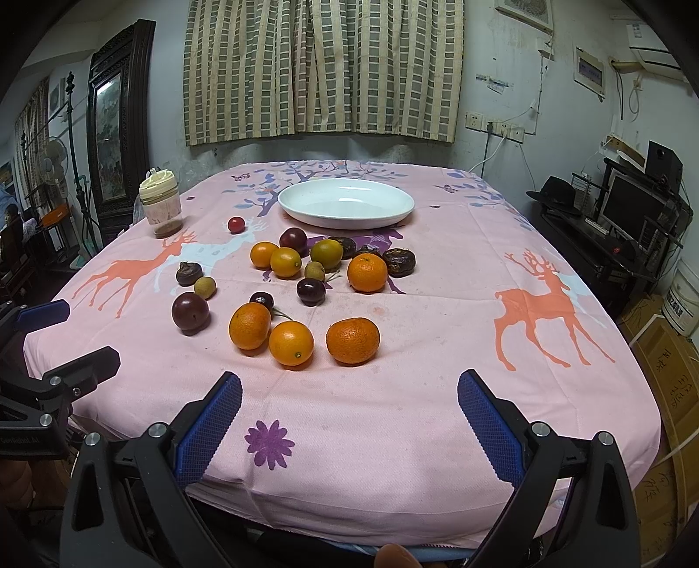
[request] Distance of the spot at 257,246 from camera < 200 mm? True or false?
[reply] false
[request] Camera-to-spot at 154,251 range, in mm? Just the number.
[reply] 383
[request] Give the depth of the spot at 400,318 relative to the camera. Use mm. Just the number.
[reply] 269
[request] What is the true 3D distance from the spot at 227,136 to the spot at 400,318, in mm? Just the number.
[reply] 1434
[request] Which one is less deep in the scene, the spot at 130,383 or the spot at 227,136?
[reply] spot at 130,383
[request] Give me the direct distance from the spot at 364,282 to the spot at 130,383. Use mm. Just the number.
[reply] 262
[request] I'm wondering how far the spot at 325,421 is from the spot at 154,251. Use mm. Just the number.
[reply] 432
